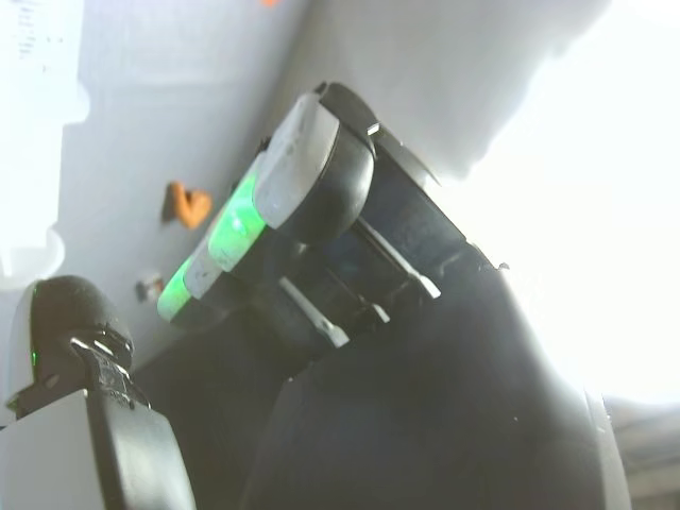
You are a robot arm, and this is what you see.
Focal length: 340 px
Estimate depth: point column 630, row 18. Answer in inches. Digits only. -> 13.5
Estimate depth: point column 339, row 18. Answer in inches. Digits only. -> 15.7
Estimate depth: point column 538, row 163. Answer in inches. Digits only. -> 17.4
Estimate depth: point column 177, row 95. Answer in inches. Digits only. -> 12.0
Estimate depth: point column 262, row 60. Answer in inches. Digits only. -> 14.4
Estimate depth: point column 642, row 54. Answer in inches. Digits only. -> 13.9
